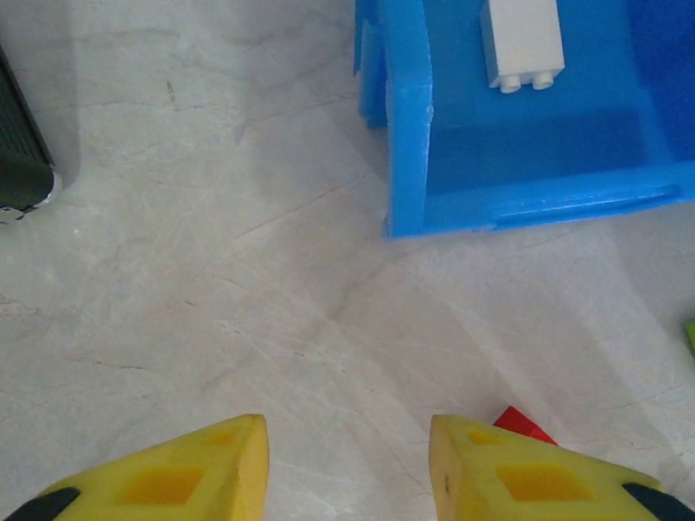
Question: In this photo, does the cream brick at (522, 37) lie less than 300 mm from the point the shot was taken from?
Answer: yes

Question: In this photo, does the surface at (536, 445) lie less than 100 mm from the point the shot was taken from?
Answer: yes

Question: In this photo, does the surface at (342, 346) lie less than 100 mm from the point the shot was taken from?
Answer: no

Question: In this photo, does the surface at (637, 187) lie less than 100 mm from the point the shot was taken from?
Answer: no

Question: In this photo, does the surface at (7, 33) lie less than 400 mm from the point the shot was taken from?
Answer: yes

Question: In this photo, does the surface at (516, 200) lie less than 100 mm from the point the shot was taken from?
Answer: no

